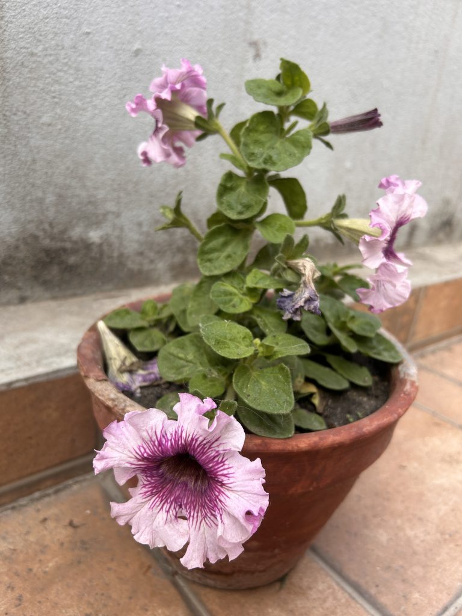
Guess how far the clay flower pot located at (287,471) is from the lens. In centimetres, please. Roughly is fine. 41cm, roughly.
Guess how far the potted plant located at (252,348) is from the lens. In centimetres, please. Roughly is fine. 42cm, roughly.
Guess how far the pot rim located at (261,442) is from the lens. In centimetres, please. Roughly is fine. 40cm, roughly.
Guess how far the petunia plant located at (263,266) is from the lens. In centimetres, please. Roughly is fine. 48cm, roughly.
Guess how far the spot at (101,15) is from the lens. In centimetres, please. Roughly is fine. 55cm, roughly.
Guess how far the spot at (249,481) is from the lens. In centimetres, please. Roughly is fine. 36cm, roughly.
